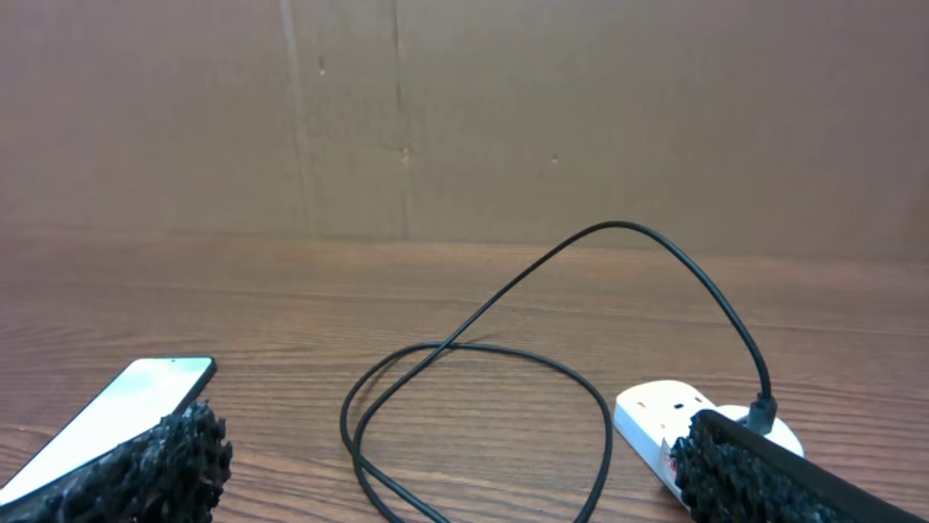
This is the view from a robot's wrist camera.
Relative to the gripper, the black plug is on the right.
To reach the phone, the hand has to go left.
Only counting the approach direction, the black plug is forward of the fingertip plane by 12.0 centimeters.
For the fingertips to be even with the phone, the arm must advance 22.8 centimeters.
